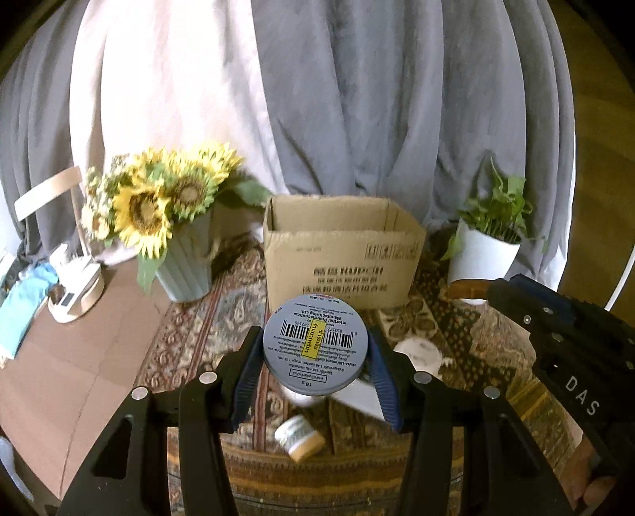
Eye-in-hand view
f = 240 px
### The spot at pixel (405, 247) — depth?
It's about 32.4 cm away.

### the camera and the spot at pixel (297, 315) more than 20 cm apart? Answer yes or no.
no

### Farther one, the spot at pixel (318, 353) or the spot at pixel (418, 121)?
The spot at pixel (418, 121), I'd say.

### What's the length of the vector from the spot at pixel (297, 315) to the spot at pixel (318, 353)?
approx 1.9 cm

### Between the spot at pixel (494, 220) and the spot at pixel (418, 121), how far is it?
Looks like 21.9 cm.

